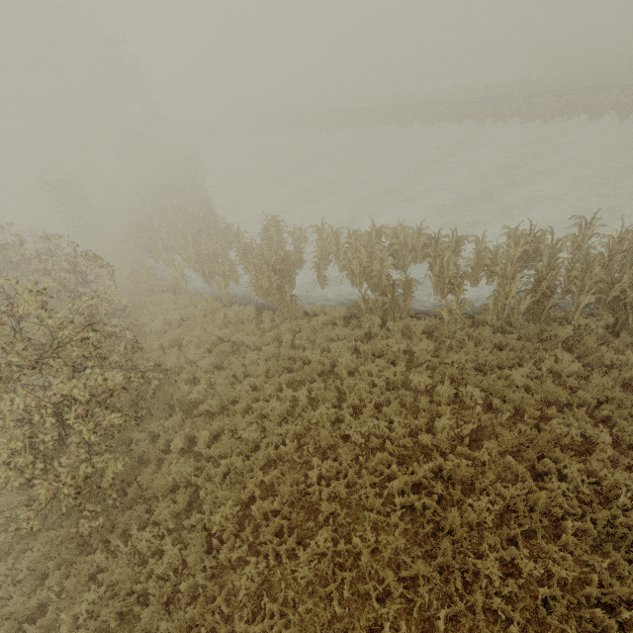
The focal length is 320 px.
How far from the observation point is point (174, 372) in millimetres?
10414

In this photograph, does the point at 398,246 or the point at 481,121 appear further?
the point at 481,121

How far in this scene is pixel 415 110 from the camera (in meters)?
30.6

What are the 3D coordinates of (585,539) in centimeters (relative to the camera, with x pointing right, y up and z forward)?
(465, -386, 548)

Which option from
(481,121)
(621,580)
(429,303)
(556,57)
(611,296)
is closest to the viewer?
(621,580)

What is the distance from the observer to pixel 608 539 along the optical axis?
5.36 meters

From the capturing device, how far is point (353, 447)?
6.99 meters

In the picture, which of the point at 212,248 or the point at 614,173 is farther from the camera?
the point at 614,173

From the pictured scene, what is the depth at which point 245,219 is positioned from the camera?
21141 millimetres

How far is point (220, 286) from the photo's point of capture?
12.8 meters

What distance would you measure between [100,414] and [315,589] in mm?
5141

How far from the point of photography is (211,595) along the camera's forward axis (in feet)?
19.0

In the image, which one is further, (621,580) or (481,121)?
(481,121)

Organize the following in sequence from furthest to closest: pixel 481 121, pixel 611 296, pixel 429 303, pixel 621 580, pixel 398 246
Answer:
pixel 481 121 > pixel 398 246 > pixel 429 303 > pixel 611 296 > pixel 621 580

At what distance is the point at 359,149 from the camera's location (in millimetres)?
29281

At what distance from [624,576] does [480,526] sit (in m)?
2.07

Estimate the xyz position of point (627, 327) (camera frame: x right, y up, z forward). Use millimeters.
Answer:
(8170, -299, 8312)

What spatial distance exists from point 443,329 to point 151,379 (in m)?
8.45

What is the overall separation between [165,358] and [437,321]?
28.1 feet
